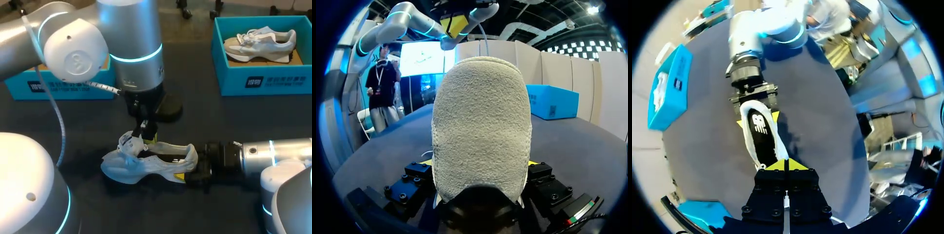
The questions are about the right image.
**Question:** Please determine whether the black insole at (762, 138) is closer to the camera than the spot at pixel (747, 55).
**Answer:** no

**Question:** Please determine whether the spot at pixel (774, 91) is closer to the camera than the spot at pixel (811, 69).
**Answer:** yes

**Question:** Please determine whether the spot at pixel (797, 178) is closer to the camera than the spot at pixel (725, 100).
**Answer:** yes

